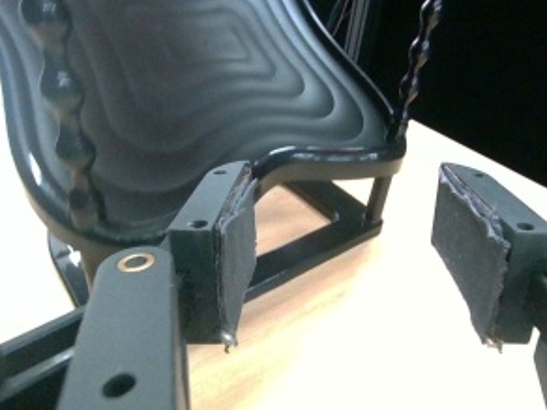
> how far the spot at pixel (308, 176) from the spot at pixel (223, 330)
[metres]
0.206
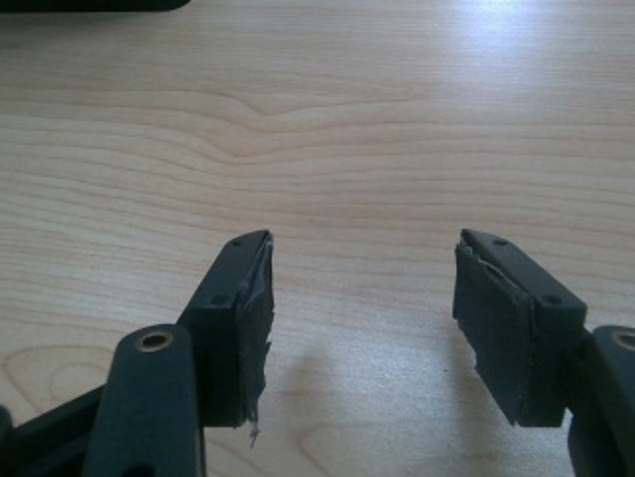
> how far the spot at pixel (336, 293) from the spot at pixel (618, 108)
[metres]
0.125
